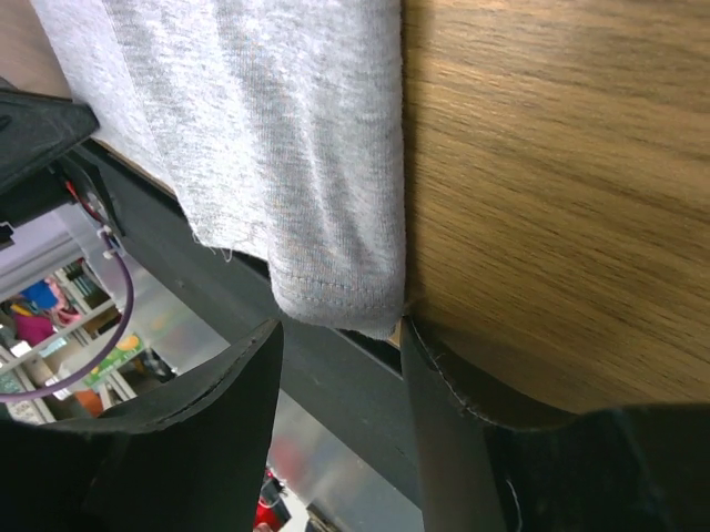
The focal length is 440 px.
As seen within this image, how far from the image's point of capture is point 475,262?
0.108 meters

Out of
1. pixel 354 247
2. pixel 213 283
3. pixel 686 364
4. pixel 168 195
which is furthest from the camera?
pixel 213 283

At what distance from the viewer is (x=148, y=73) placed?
0.133 metres

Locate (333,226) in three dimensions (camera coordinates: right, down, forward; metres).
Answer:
(-0.006, -0.011, 0.118)

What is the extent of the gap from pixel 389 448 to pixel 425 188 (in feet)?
0.555

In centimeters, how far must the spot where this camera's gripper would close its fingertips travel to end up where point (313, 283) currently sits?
2.5

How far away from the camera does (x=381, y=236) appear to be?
0.114m

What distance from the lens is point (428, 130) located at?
9.4cm

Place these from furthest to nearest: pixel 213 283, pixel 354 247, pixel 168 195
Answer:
pixel 213 283 > pixel 168 195 > pixel 354 247

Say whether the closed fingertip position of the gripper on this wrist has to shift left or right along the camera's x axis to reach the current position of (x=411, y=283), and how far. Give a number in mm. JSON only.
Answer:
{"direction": "right", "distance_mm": 21}

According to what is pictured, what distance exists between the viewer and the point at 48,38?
0.215m

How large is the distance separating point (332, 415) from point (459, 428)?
0.210 m

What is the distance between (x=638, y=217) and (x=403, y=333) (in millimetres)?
83

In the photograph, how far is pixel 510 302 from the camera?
10.8 cm

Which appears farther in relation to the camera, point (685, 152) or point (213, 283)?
point (213, 283)

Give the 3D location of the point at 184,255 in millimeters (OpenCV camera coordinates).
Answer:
(-110, -9, 280)

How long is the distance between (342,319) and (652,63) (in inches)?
3.90

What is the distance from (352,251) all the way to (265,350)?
0.036 m

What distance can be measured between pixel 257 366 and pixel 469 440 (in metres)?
0.063

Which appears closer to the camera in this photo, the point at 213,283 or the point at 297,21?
the point at 297,21

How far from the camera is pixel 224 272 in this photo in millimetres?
244

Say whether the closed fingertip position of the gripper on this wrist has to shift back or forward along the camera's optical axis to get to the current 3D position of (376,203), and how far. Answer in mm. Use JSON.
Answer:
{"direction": "back", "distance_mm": 43}

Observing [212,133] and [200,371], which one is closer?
[200,371]

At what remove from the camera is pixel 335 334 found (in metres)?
0.190

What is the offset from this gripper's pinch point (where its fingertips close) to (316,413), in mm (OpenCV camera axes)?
(-21, 76, 139)

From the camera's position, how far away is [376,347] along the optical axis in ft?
0.597

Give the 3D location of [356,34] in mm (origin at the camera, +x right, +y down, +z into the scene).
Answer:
(0, -44, 82)
